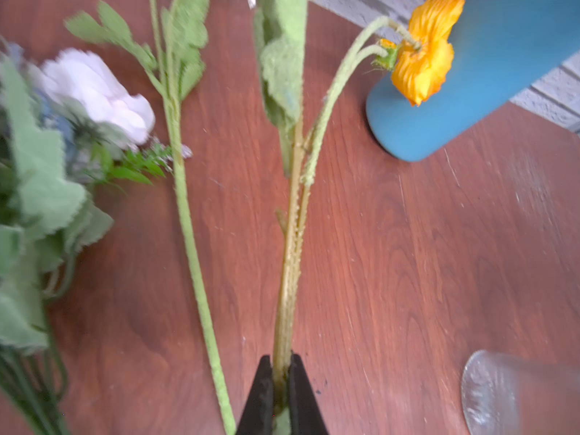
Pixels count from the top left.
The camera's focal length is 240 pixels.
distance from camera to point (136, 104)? 15.0 centimetres.
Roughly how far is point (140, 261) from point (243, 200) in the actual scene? 8.3 centimetres.
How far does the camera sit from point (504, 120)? 46.3 centimetres.
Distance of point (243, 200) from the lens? 19.7 centimetres.
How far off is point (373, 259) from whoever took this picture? 23.7 centimetres.
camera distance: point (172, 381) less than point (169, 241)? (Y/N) Y.
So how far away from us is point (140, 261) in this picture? 15.3 centimetres.
